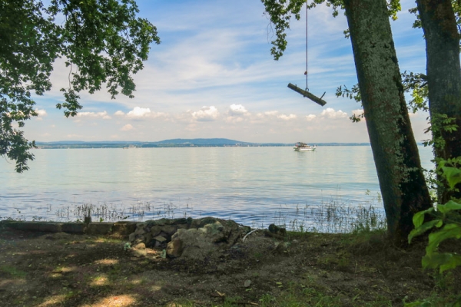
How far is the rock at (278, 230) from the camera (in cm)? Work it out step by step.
Opposite edges: (268, 226), (286, 233)
Physical size ≈ 41.3 cm
Size in pixels = √((286 - 268)² + (233 - 226)²) = 19 px
Focal length ≈ 350 px
Distance = focal length · physical size / size in pixels = 350 · 41.3 / 19 = 760.8 cm
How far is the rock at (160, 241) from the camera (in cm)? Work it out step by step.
Opposite edges: (154, 239), (166, 239)
Physical size ≈ 26.0 cm
Size in pixels = 166 - 154 = 12 px
Distance = focal length · physical size / size in pixels = 350 · 26.0 / 12 = 758.3 cm
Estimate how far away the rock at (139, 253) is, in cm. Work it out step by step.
Opposite edges: (130, 252), (147, 253)
Physical size ≈ 29.3 cm
Size in pixels = √((147 - 130)² + (253 - 252)²) = 17 px
Distance = focal length · physical size / size in pixels = 350 · 29.3 / 17 = 603.2 cm
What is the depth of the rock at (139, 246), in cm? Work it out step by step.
Opposite edges: (131, 246), (145, 245)
Physical size ≈ 25.8 cm
Size in pixels = √((145 - 131)² + (246 - 245)²) = 14 px
Distance = focal length · physical size / size in pixels = 350 · 25.8 / 14 = 645.0 cm
